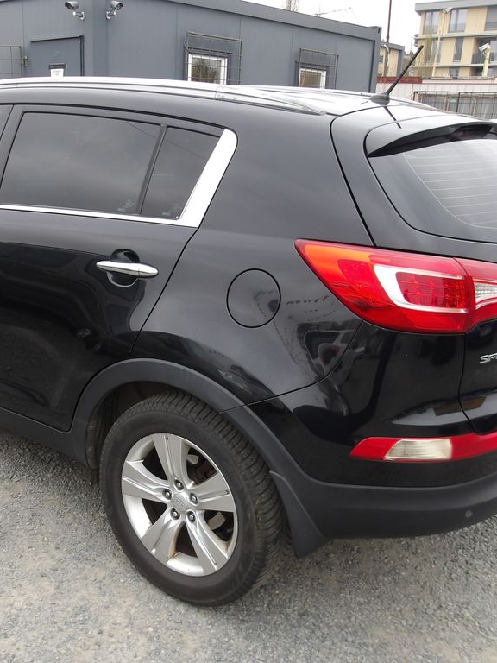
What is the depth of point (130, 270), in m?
2.057
